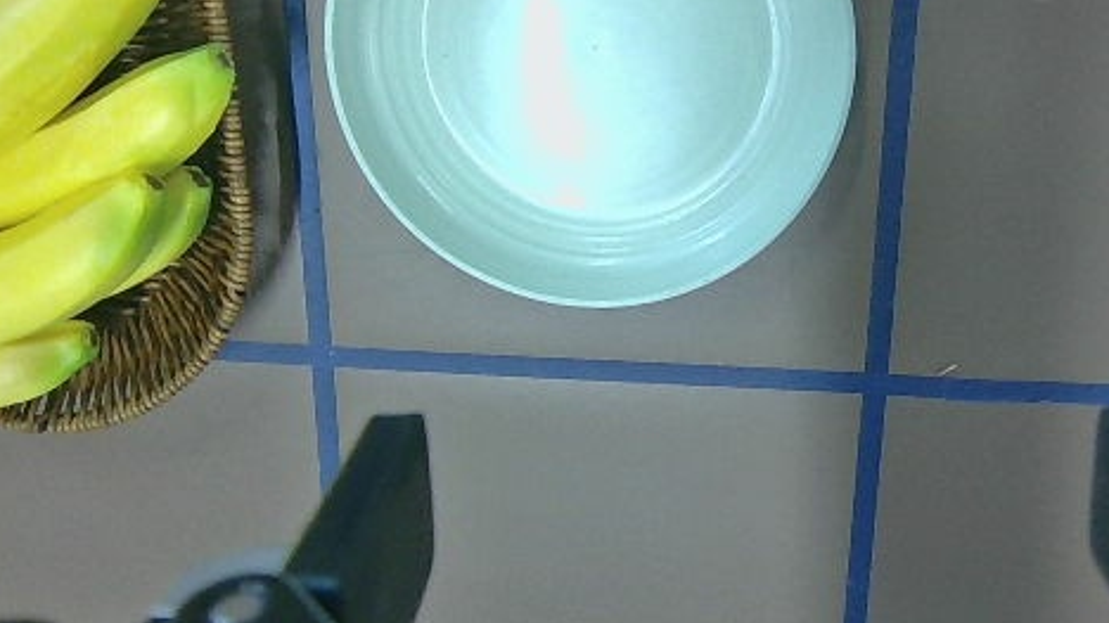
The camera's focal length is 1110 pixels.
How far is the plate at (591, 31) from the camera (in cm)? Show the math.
Physical span ~ 19.7 cm
Edges: (325, 42), (854, 42)
Apparent span = 854 - 325 = 529 px
Depth = focal length * physical span / apparent span = 1110 * 19.7 / 529 = 41.3 cm
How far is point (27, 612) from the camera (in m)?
0.533
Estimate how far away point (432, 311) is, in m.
0.470
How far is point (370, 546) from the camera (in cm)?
11.7
